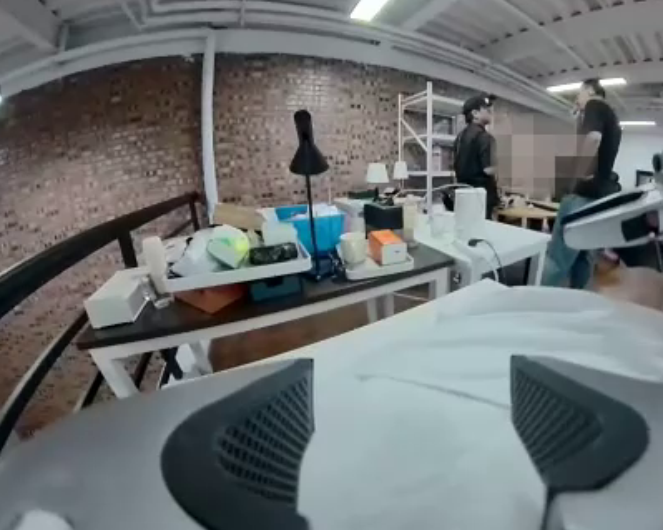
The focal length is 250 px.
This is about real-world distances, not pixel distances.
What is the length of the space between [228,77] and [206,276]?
101.30 inches

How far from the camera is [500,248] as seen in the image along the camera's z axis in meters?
0.834

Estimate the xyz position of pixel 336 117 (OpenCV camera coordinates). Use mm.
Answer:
(-20, -1637, 2580)

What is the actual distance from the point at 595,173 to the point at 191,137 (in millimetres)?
3369

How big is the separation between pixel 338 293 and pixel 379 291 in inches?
5.40

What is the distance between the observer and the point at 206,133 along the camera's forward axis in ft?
7.304

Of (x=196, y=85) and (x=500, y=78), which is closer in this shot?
(x=196, y=85)

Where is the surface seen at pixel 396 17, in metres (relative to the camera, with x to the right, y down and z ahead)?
(0.482, -2.621, 1.892)

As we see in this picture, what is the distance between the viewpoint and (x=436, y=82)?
8.722 ft

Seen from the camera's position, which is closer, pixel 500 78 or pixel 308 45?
pixel 308 45

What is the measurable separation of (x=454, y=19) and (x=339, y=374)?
11.830ft

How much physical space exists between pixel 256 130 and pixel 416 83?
6.693 ft

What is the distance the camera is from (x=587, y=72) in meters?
1.899

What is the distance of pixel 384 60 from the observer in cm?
240.6

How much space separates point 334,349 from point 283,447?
41.2 cm

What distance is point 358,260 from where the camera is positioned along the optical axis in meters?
0.848

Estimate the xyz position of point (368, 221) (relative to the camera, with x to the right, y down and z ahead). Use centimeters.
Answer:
(16.2, -19.7, 113.3)

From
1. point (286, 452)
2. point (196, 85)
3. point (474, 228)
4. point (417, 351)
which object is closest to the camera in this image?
point (286, 452)

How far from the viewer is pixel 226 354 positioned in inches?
67.38

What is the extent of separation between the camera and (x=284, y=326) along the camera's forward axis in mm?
1926

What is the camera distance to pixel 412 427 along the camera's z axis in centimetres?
29.9

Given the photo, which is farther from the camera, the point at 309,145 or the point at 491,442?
the point at 309,145

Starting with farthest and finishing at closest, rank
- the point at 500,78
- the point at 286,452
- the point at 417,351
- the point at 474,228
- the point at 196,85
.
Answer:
the point at 500,78 > the point at 196,85 > the point at 474,228 > the point at 417,351 > the point at 286,452
